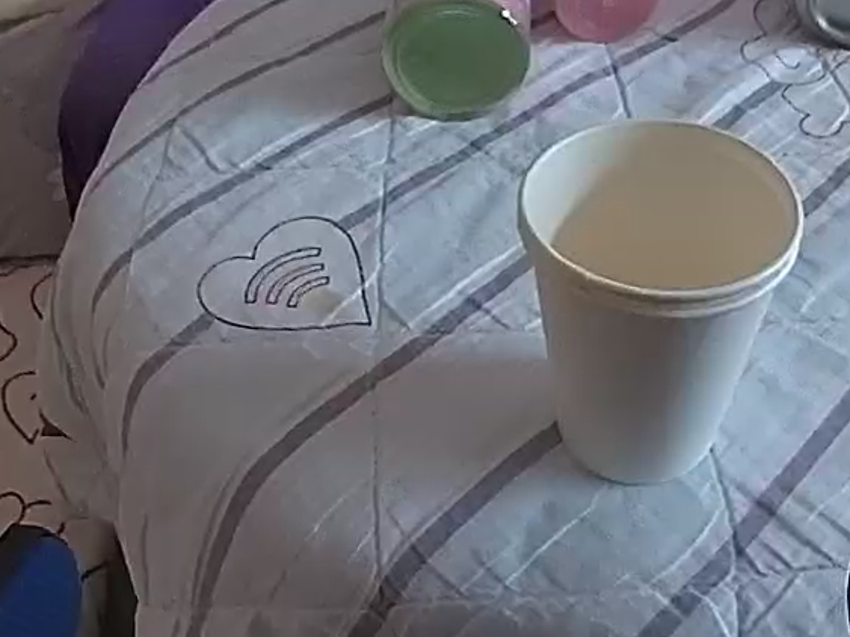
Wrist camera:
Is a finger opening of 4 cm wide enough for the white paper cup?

No

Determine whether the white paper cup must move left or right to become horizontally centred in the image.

left

